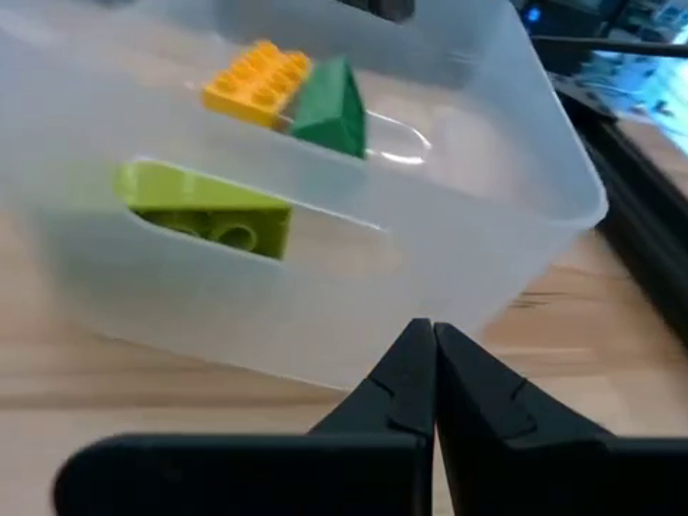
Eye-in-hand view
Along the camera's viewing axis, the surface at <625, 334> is 7.7 inches out.
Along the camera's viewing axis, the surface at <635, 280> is 9.0 inches out.
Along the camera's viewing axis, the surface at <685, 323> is 7.9 inches out.
